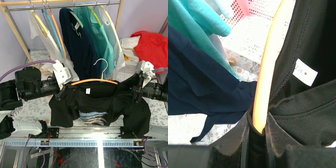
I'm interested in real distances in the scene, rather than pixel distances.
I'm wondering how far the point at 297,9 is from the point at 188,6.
My estimate is 267 millimeters.
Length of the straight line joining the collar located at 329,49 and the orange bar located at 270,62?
About 115 millimeters apart.
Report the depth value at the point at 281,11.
Around 123 millimeters.
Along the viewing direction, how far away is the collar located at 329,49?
Looks like 194 millimeters.
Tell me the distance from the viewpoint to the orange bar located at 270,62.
The depth is 114 millimeters.
